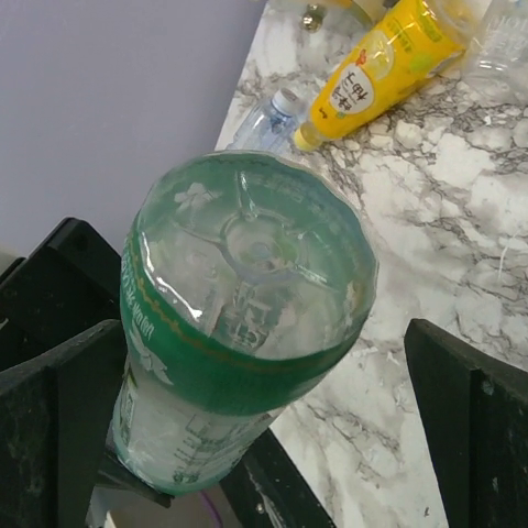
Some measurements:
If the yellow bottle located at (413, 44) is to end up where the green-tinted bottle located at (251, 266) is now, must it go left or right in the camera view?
left
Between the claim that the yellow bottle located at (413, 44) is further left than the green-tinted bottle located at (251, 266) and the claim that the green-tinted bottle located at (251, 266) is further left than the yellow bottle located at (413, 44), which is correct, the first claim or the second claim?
the second claim
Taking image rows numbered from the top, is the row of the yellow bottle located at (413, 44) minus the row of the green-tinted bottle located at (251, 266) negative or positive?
negative
